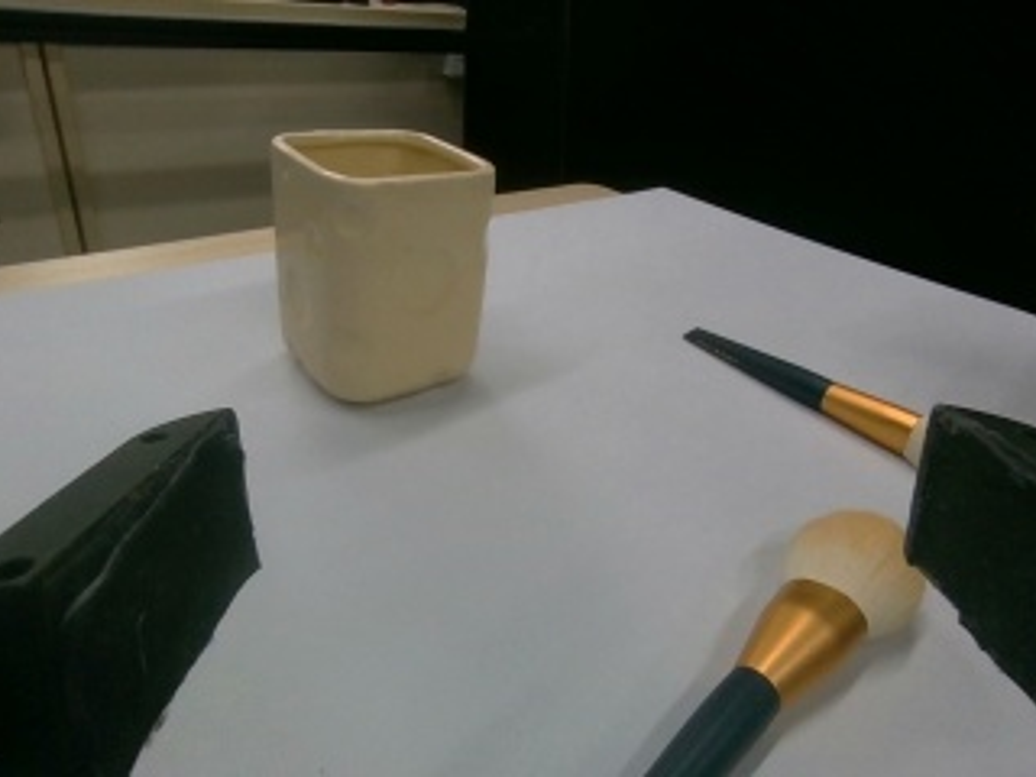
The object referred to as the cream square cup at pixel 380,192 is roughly 135mm long.
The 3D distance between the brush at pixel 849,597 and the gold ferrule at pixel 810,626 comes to 19mm.
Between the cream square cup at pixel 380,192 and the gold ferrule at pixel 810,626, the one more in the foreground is the gold ferrule.
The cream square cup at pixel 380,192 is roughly 92mm across.
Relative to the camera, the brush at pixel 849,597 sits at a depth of 225mm.
